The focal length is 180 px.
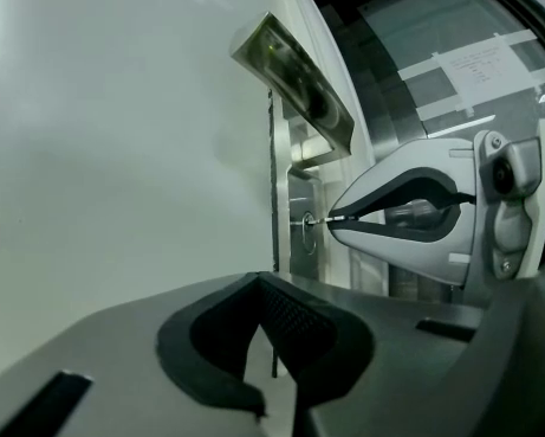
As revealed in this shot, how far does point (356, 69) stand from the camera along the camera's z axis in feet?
1.480

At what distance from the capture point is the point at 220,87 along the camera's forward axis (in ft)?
0.364

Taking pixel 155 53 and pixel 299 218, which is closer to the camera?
pixel 155 53

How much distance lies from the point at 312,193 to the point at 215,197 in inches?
4.01

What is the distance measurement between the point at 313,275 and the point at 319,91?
149mm

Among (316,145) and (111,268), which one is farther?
(316,145)

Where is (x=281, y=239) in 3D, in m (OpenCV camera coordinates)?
(0.008, 0.017, 0.144)

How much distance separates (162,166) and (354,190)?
12.9cm

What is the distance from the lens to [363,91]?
44.0cm

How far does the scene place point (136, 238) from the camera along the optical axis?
7.2cm

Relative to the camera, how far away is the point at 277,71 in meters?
0.066

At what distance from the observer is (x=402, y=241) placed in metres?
0.105

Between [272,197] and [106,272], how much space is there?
121mm

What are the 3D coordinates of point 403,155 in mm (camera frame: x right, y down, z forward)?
(94, -41, 107)

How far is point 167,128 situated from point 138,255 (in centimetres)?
7.0

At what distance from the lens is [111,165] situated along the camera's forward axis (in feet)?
0.202

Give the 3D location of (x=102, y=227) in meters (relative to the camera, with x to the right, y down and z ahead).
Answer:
(-0.074, 0.007, 0.060)

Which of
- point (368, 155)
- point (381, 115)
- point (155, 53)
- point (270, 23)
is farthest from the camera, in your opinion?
point (381, 115)

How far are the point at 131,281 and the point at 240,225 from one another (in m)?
0.072

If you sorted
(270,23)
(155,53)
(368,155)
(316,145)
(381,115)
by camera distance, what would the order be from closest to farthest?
(270,23) → (155,53) → (316,145) → (368,155) → (381,115)

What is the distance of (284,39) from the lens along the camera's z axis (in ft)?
0.174

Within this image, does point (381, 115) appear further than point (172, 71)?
Yes

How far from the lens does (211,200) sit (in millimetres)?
104
